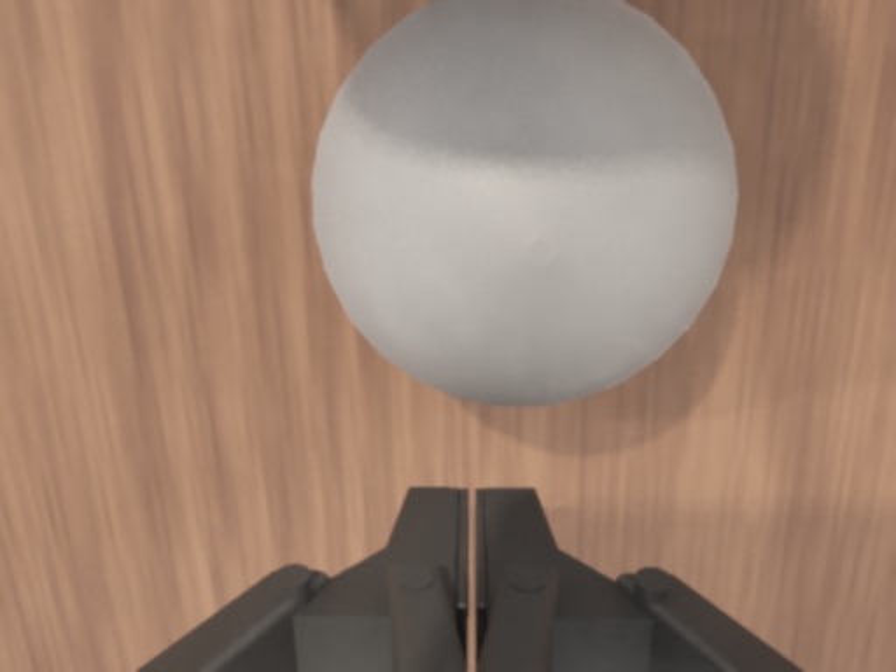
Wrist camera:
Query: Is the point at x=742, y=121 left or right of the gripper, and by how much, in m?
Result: right by 0.04 m
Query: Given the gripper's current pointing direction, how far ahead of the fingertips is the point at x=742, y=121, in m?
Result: ~0.03 m
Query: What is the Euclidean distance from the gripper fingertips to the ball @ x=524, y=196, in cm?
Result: ~6 cm
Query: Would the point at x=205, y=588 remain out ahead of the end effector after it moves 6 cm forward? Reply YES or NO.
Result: NO
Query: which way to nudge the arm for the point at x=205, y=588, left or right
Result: left
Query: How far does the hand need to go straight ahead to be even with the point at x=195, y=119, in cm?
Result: ~3 cm
